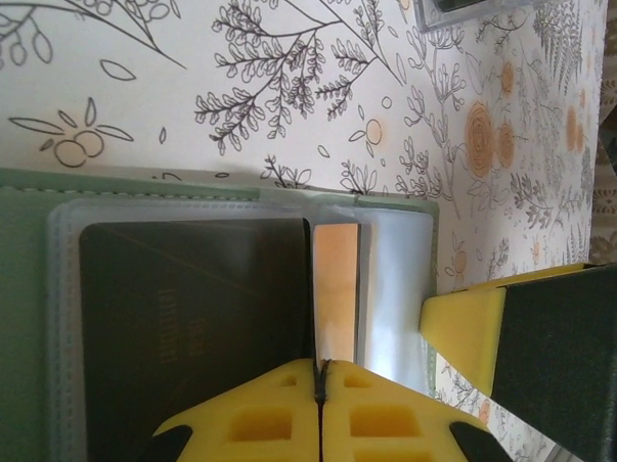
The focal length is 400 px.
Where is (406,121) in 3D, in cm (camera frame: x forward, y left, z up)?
(15.6, -3.8, 4.3)

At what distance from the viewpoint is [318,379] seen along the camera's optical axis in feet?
0.258

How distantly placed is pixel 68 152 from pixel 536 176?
30.4 cm

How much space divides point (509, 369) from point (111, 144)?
0.414ft

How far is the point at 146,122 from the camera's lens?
83 millimetres

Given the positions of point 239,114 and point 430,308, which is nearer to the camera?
point 239,114

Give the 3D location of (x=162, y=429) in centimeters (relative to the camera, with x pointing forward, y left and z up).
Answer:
(6.3, 2.3, -3.2)

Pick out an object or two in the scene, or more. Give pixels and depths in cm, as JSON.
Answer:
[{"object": "grey-green card holder", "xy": [12, 296], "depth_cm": 6.3}, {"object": "dark grey credit card", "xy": [186, 325], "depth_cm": 8.1}, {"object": "tan credit card", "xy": [335, 286], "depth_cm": 12.1}]

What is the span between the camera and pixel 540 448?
345 mm

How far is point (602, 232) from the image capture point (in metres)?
0.508

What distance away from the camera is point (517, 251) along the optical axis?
26.5 cm

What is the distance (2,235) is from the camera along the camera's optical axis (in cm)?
6.3

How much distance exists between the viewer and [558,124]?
0.324m

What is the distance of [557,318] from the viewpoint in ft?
0.383

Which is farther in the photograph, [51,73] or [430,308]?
[430,308]

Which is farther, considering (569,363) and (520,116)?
(520,116)

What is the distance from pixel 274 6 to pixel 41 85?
62 millimetres
